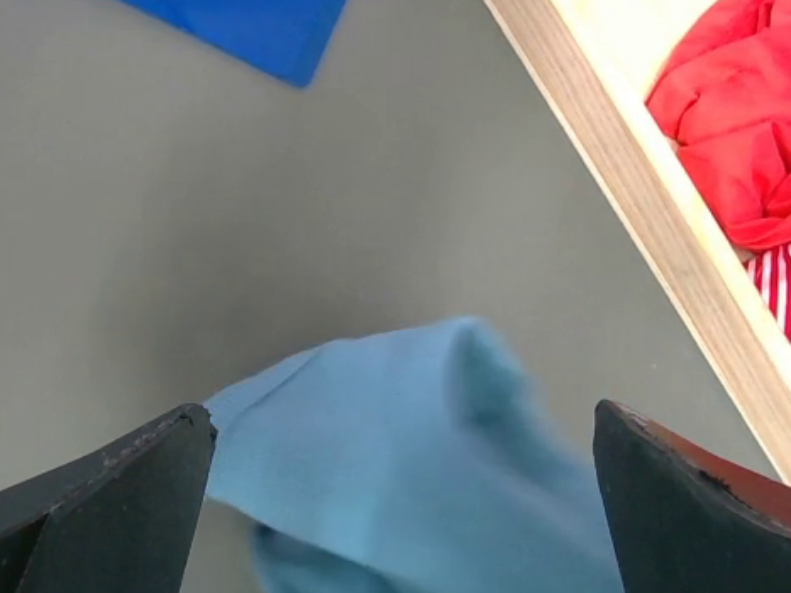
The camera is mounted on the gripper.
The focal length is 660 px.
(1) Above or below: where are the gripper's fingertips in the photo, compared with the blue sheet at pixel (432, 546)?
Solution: above
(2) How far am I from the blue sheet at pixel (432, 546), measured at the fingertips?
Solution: about 7.7 inches
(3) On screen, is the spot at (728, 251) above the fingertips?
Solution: yes
